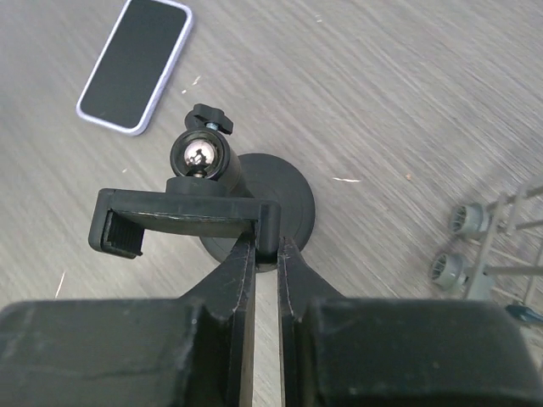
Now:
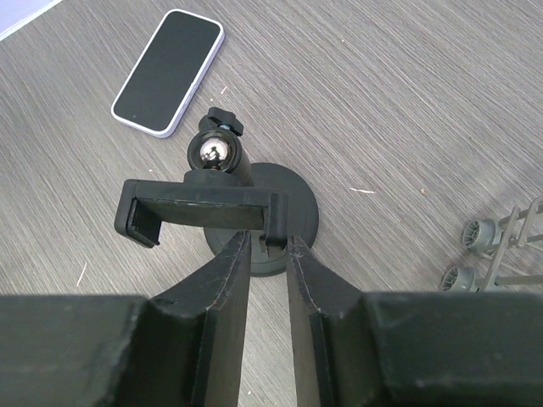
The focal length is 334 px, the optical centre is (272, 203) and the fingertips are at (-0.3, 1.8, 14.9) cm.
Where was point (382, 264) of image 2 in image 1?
[369, 254]
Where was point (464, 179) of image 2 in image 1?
[450, 162]
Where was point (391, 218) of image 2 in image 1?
[377, 206]
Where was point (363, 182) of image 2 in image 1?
[347, 171]
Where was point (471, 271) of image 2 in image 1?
[459, 258]
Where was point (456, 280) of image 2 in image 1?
[444, 267]
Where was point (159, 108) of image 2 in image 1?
[128, 104]
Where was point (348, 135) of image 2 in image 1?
[329, 122]
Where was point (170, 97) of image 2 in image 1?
[140, 91]
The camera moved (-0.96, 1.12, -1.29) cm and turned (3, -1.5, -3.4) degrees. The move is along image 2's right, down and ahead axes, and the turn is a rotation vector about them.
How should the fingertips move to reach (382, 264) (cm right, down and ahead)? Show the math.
In image 1: (369, 254)
Lens distortion: small
Without the rotation = (369, 254) rotated by (-3, 1.5, 3.4) degrees = (376, 279)
Parallax in y = 279 - 264 = 15 px
Pixels from centre = 279 - 203 = 76 px
Depth = (focal length * move down - pixels from centre * move ahead) / parallax = (334 * 1.12 - 76 * (-1.29)) / 15 = (374.08 - (-98.04)) / 15 = 472.12 / 15 = 31.5 cm
Right of the camera = (x - centre x) * depth / focal length = (382 - 272) * 31.5 / 334 = 10.4 cm
Down from the camera = (y - centre y) * depth / focal length = (264 - 203) * 31.5 / 334 = 5.8 cm
From the fingertips = (right, down, depth) - fingertips = (10.4, 5.8, 31.5) - (-0.3, 1.8, 14.9) = (10.7, 4.0, 16.6) cm
Between the fingers? no
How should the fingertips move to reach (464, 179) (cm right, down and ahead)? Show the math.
In image 1: (450, 162)
Lens distortion: small
Without the rotation = (450, 162) rotated by (-3, 1.5, 3.4) degrees = (462, 190)
Parallax in y = 190 - 179 = 11 px
Pixels from centre = 190 - 203 = -13 px
Depth = (focal length * move down - pixels from centre * move ahead) / parallax = (334 * 1.12 - (-13) * (-1.29)) / 11 = (374.08 - 16.77) / 11 = 357.31 / 11 = 32.5 cm
Right of the camera ~ 18.9 cm
Down from the camera ~ -2.3 cm
From the fingertips = (right, down, depth) - fingertips = (18.9, -2.3, 32.5) - (-0.3, 1.8, 14.9) = (19.2, -4.1, 17.6) cm
Between the fingers? no
